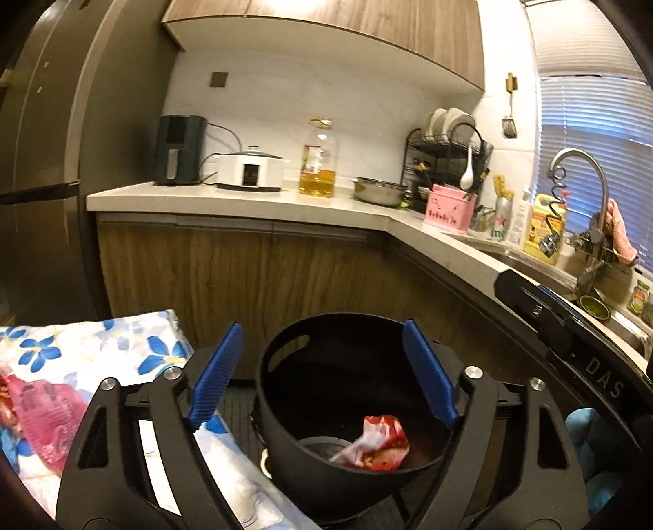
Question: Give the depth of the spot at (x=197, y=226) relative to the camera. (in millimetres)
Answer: Roughly 645 millimeters from the viewpoint.

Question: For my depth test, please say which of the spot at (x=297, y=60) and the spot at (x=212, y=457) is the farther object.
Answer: The spot at (x=297, y=60), I'd say.

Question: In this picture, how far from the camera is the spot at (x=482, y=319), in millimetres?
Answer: Roughly 382 millimeters from the viewpoint.

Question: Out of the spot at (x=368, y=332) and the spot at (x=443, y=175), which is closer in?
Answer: I'd say the spot at (x=368, y=332).

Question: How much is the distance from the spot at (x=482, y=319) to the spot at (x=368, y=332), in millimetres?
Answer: approx 237 millimeters

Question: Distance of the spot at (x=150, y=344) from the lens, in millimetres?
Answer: 287 millimeters or so.

